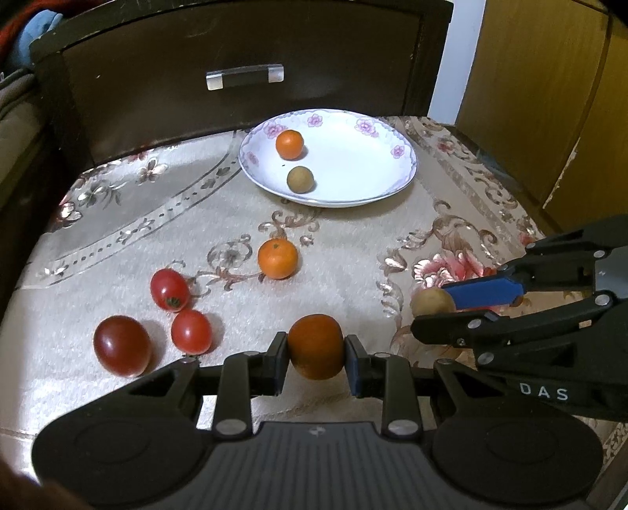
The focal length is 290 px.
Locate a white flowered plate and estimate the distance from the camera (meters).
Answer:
(353, 188), 0.276 meters

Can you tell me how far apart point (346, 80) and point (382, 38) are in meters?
0.078

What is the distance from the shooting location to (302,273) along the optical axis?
0.736ft

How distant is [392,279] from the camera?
223 millimetres

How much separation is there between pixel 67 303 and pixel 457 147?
49.4cm

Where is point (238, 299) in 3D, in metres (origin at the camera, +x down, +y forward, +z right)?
(0.020, 0.208, -0.056)

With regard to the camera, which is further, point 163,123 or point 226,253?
point 163,123

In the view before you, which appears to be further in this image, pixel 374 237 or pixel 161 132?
pixel 161 132

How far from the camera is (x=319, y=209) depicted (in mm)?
266

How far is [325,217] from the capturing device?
0.854 feet

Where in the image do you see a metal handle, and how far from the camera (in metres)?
[245, 77], 0.268 metres

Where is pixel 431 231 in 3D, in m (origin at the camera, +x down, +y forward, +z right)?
(-0.037, 0.255, 0.108)

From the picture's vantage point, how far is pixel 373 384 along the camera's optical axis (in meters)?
0.100

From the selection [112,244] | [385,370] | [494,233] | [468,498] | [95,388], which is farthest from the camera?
[494,233]

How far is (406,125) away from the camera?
0.367 metres

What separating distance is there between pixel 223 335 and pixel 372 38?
1.209 feet

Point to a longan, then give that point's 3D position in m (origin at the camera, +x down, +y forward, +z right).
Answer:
(300, 179), at (-0.082, 0.253, -0.014)

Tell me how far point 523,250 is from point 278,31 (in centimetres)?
35.7

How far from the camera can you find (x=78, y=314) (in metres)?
0.182

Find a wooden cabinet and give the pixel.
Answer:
(550,98)

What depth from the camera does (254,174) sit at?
25.0 cm

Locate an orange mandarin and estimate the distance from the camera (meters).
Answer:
(316, 345), 0.131 meters
